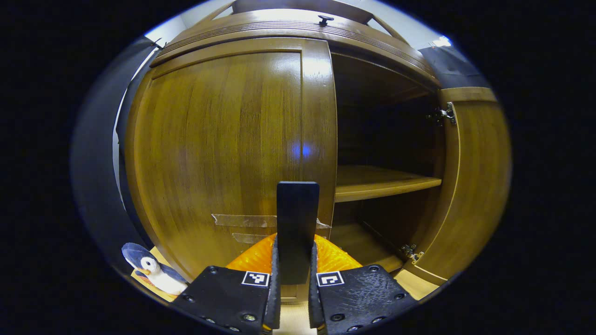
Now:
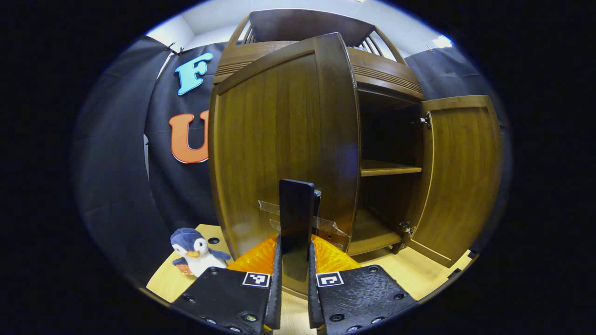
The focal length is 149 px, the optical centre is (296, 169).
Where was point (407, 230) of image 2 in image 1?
[411, 255]
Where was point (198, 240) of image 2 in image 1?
[144, 259]
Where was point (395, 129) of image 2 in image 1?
[404, 125]
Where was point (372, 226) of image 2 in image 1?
[366, 248]
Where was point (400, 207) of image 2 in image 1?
[405, 227]
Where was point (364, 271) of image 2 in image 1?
on the gripper
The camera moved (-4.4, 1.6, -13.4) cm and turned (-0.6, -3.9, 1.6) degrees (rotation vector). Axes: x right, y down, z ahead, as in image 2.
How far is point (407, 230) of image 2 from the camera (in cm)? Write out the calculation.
Same point in image 1: (411, 255)
Lens distortion: too large to triangulate
Depth ≈ 33.1 cm
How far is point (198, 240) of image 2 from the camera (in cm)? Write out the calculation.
Same point in image 1: (144, 259)
Lens distortion: too large to triangulate
Depth ≈ 25.8 cm
